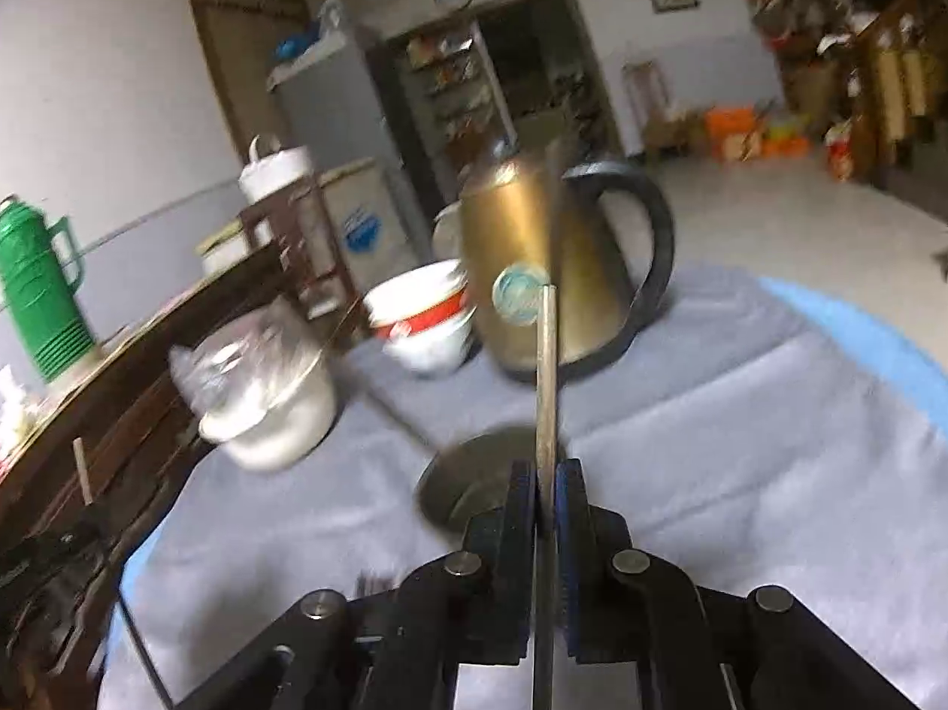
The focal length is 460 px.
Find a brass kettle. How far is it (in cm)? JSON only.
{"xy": [525, 222], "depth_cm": 38.3}
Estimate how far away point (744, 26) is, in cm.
343.9
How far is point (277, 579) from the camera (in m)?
0.312
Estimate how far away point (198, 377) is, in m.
0.389
